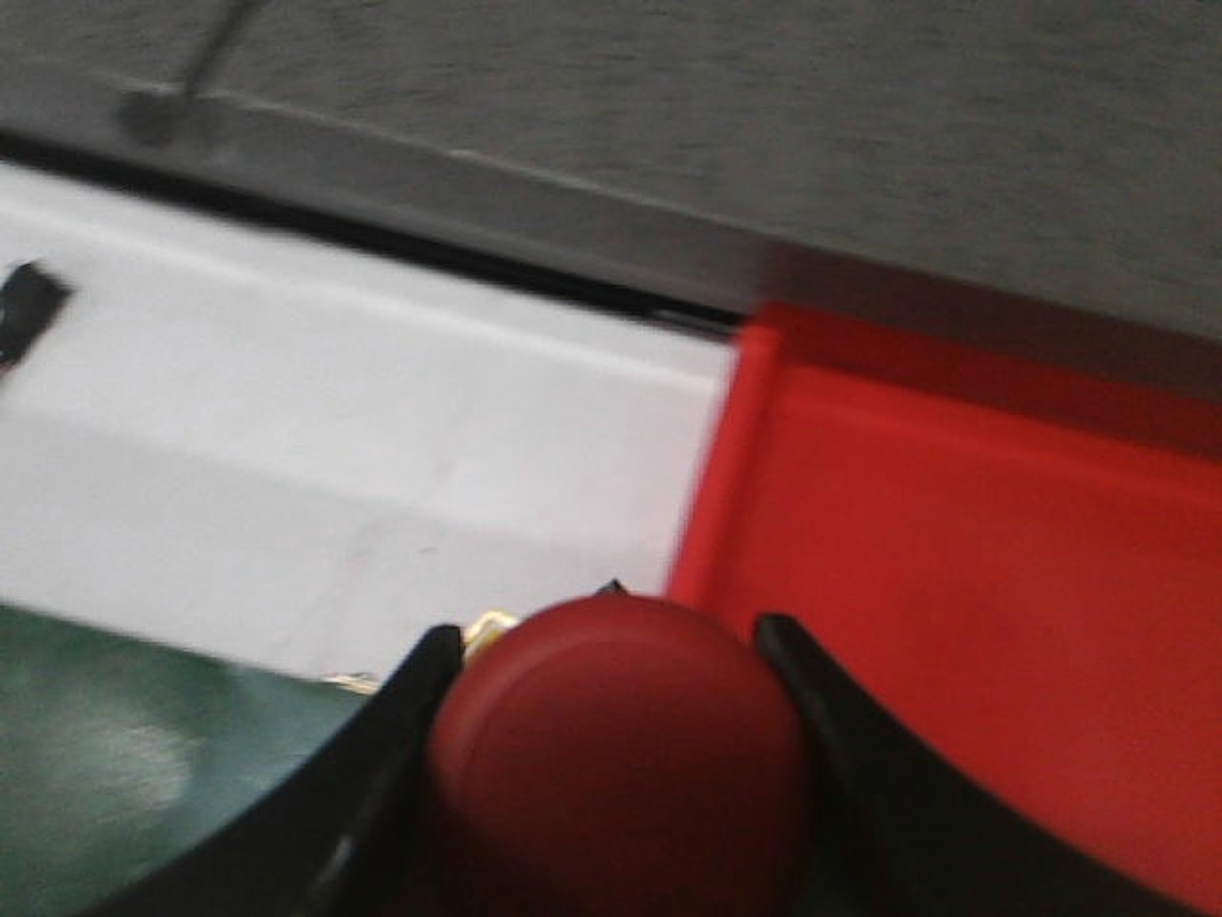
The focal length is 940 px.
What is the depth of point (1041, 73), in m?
0.339
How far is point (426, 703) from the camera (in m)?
0.092
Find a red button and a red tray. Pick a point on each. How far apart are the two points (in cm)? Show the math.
Red button: at (611, 755), depth ≈ 8.2 cm
Red tray: at (955, 575), depth ≈ 36.2 cm
Offset across the image ≈ 13.6 cm
Depth offset = 36.2 − 8.2 = 28.0 cm
Straight-line distance = √(offset across the image² + depth offset²) = √(13.6² + 28.0²) = 31.1 cm
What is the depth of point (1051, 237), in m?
0.312
